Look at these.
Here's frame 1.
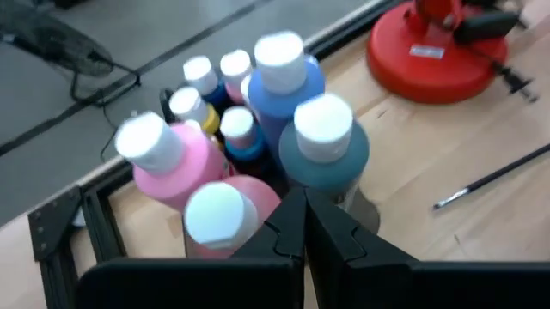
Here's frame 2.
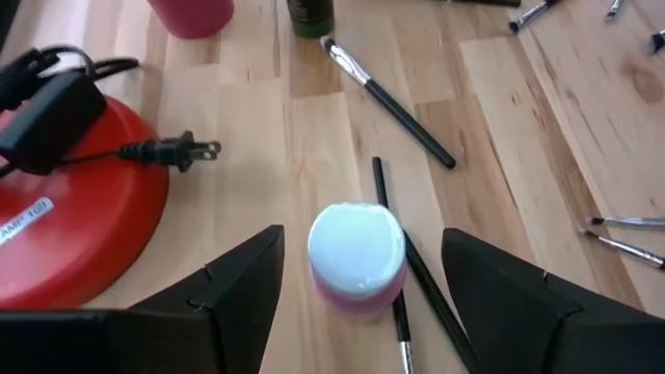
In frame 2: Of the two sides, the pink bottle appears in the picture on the left.
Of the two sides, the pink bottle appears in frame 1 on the left.
